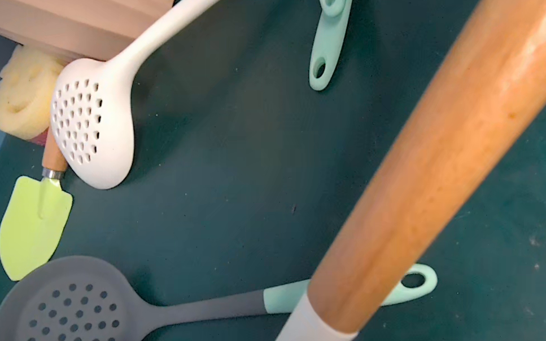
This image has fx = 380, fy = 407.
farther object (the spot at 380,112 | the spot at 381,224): the spot at 380,112
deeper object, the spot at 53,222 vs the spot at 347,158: the spot at 53,222
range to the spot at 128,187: 34.9cm
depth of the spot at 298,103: 27.8cm
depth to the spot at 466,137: 7.9cm
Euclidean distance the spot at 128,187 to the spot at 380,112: 22.9cm
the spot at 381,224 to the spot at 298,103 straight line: 19.5cm
